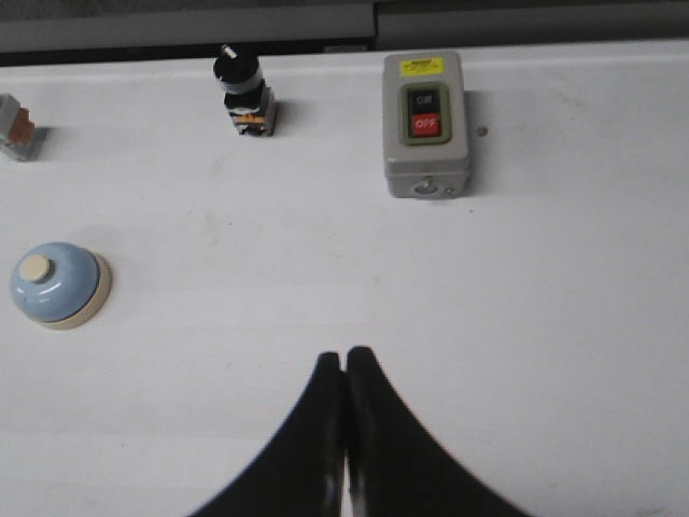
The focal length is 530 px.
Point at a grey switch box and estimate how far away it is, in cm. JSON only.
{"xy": [424, 112], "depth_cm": 36.8}
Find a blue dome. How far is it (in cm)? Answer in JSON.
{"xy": [60, 290], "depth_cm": 36.3}
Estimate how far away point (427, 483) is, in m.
0.066
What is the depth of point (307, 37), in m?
0.474
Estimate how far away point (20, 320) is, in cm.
39.0
